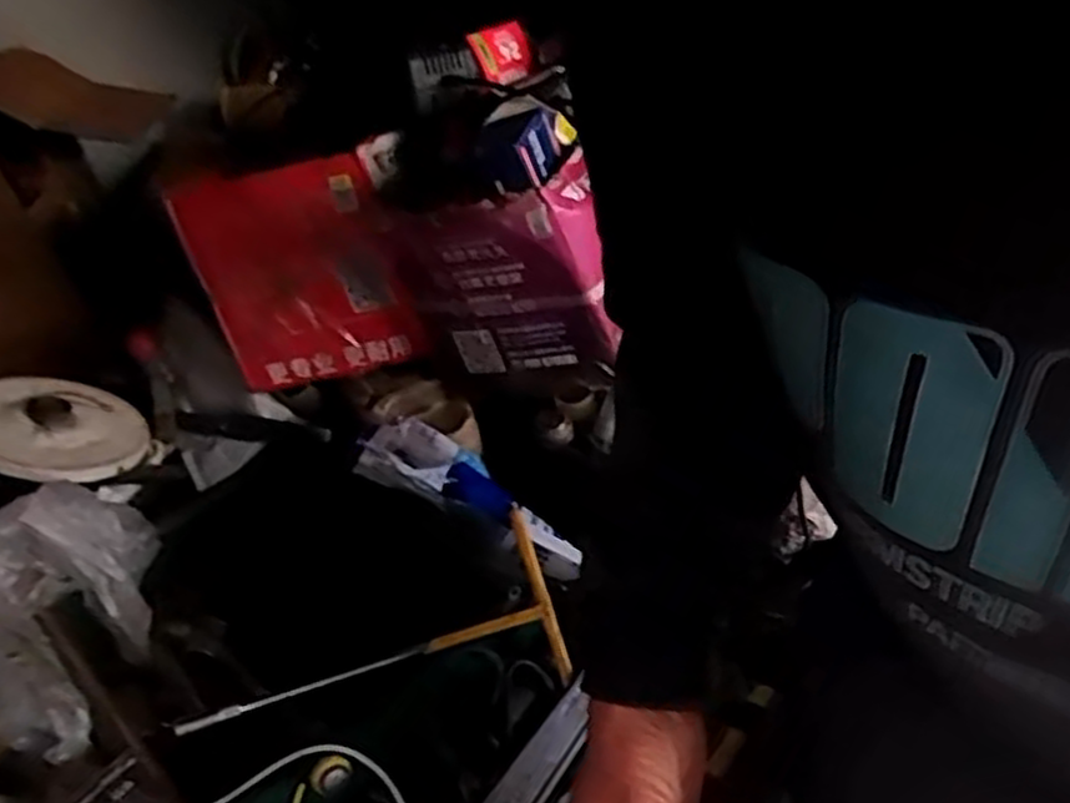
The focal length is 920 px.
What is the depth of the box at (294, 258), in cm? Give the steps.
Opposite edges: (259, 170), (335, 380)
Actual span ≈ 20.7 cm
Span in the image = √((335 − 259)² + (380 − 170)²) = 223 px
Depth = focal length × actual span / span in the image = 920 × 20.7 / 223 = 85.4 cm
